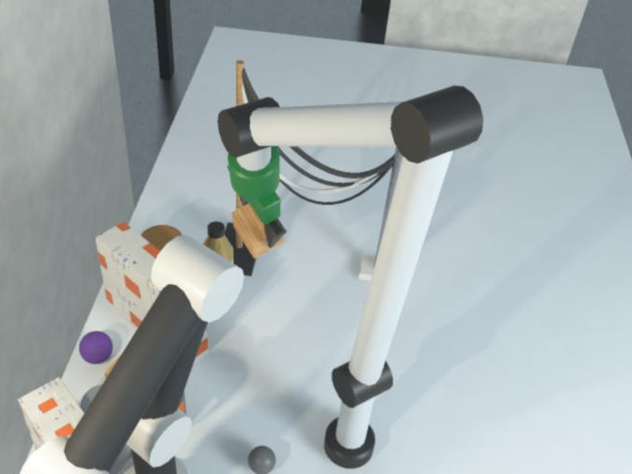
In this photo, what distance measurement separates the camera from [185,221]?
4.971 feet

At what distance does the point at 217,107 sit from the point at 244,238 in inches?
29.13

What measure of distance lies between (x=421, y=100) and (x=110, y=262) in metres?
0.723

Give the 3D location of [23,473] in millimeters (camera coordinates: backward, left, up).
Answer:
(-781, 314, -254)

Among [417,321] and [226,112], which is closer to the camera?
[226,112]

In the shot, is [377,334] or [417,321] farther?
[417,321]

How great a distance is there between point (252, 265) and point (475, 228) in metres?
0.486

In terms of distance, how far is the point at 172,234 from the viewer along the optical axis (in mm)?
1306

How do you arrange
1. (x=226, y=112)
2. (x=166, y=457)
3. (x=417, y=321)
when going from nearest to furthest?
1. (x=226, y=112)
2. (x=166, y=457)
3. (x=417, y=321)

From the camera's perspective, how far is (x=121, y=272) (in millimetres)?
1217

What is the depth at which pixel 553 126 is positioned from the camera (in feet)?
6.112

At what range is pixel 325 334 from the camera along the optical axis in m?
1.329

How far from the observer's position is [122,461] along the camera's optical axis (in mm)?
1118

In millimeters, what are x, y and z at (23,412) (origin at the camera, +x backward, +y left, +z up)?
(-1005, 404, -243)

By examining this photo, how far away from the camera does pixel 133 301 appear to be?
124.6cm

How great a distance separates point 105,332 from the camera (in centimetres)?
129.3

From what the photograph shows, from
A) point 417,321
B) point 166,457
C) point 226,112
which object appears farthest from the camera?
point 417,321

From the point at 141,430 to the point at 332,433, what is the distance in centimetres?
34.2

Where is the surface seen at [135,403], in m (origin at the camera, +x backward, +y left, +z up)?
(-0.811, 0.200, -0.185)

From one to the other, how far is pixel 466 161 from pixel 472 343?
0.543m

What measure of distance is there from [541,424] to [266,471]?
463mm

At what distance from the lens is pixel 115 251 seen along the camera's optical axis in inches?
47.39
